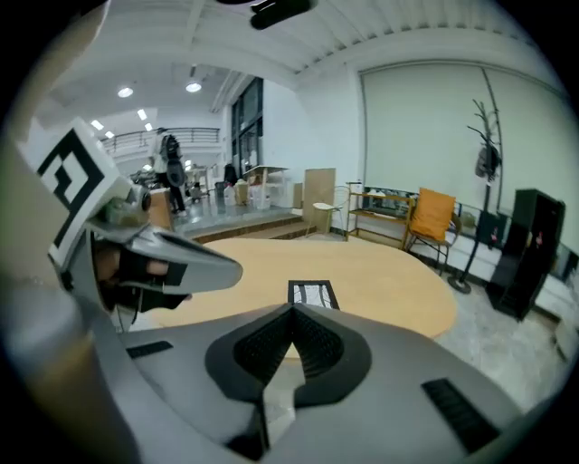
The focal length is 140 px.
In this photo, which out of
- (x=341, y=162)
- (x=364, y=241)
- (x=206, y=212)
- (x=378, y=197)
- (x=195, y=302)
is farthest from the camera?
(x=206, y=212)

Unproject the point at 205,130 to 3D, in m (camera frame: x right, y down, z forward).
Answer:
(-3.971, -4.813, 4.682)

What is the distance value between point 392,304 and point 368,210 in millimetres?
1621

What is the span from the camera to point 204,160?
5.28 m

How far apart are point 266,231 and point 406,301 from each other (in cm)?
175.5

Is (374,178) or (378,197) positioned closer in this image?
(378,197)

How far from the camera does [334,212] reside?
6.718ft

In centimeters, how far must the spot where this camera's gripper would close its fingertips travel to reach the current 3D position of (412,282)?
46.7

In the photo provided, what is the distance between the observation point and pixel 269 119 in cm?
261.4

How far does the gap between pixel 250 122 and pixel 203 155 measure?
3103 mm

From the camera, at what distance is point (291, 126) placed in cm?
220.3

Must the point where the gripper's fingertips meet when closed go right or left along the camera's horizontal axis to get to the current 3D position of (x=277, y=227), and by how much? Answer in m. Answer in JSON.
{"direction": "left", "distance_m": 0.229}

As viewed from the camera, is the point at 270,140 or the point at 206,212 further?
the point at 270,140

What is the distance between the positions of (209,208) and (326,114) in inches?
111.35

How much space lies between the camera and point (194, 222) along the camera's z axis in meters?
1.65

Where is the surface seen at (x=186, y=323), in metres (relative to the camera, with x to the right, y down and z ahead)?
(-0.224, 0.188, 0.214)

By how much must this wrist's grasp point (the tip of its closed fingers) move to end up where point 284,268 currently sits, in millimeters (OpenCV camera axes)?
(-19, 55, 326)

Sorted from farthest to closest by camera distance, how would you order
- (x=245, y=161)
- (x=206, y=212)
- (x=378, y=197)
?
(x=245, y=161)
(x=206, y=212)
(x=378, y=197)

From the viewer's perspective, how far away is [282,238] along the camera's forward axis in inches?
69.92

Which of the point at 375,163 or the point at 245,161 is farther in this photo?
the point at 245,161

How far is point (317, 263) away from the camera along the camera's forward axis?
462mm

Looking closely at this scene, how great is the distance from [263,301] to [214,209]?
282.2 cm

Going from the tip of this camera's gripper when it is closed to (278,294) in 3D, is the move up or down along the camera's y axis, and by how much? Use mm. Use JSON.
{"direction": "down", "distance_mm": 96}

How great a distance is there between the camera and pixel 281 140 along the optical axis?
250.8cm

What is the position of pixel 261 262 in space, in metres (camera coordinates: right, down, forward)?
(-0.111, 0.095, 0.464)

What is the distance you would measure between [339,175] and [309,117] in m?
1.19

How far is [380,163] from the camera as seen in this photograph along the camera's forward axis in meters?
1.50
